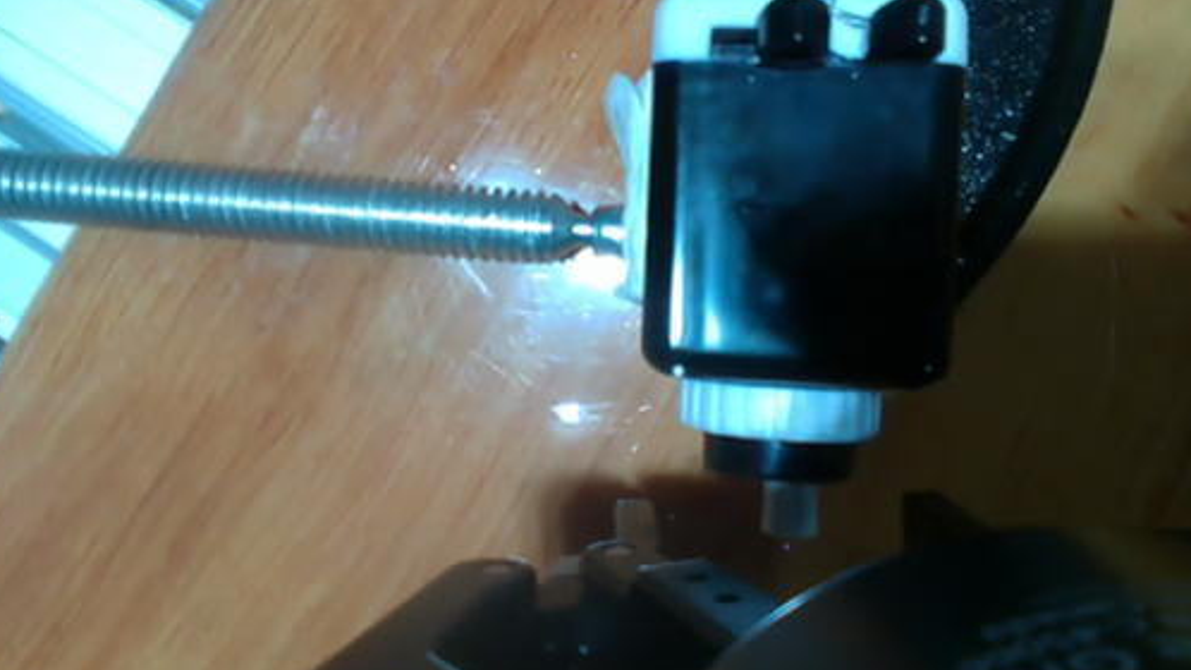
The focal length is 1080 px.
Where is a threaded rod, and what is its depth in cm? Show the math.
Pixel: (223, 199)
Edge pixels: (226, 236), (232, 167)
Span in pixels = sqrt((232 - 226)**2 + (236 - 167)**2) = 69 px
True span ~ 1.4 cm
Depth = focal length * true span / span in pixels = 1080 * 1.4 / 69 = 21.9 cm
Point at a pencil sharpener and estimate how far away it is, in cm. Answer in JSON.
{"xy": [795, 197], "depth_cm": 15.2}
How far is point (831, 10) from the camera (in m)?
0.15
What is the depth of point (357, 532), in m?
0.24
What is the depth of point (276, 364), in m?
0.24
